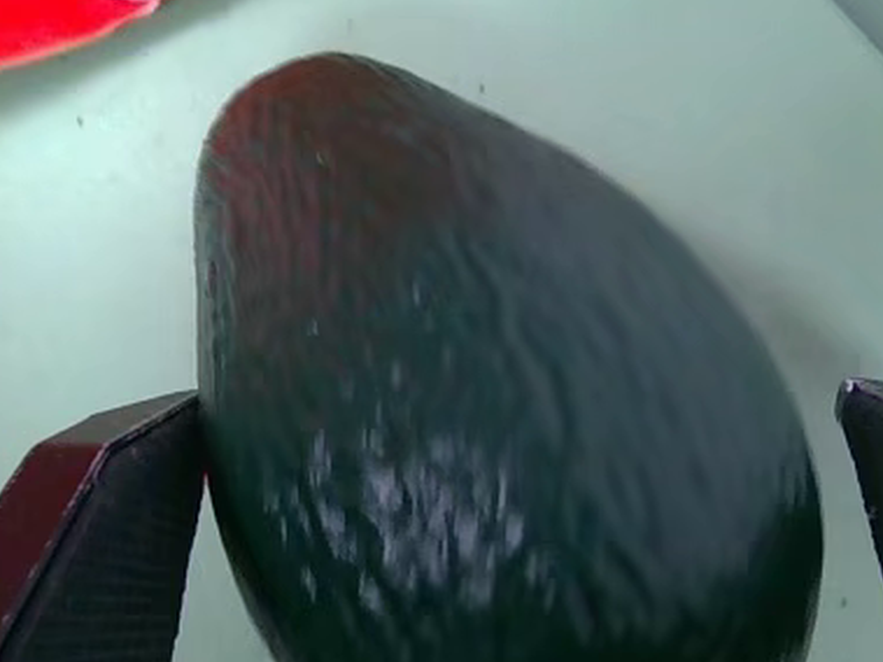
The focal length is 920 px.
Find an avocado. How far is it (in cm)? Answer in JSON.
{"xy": [509, 465], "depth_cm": 7.0}
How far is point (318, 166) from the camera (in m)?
0.09
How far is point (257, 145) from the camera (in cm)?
9.8
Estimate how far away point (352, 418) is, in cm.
7.5
